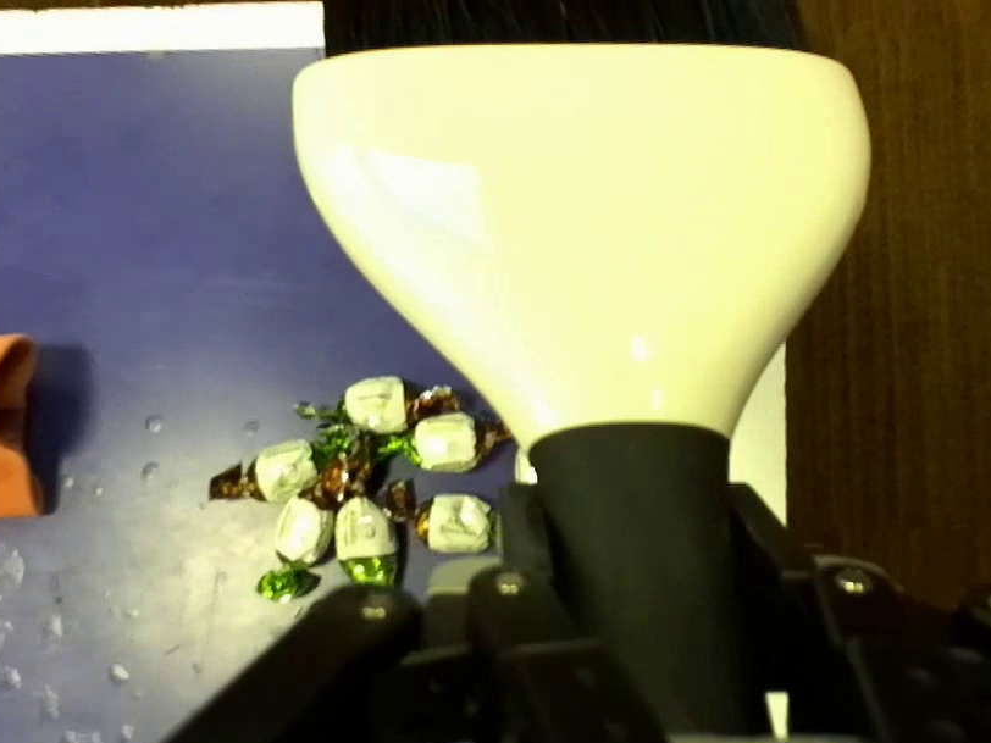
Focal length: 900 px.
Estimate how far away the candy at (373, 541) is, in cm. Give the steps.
Real span ≈ 2.3 cm
Edge pixels: (335, 541), (397, 541)
Apparent span = 397 - 335 = 62 px
Depth = focal length × real span / apparent span = 900 × 2.3 / 62 = 33.4 cm
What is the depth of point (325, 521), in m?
0.326
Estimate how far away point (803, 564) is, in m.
0.134
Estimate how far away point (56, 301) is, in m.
0.360
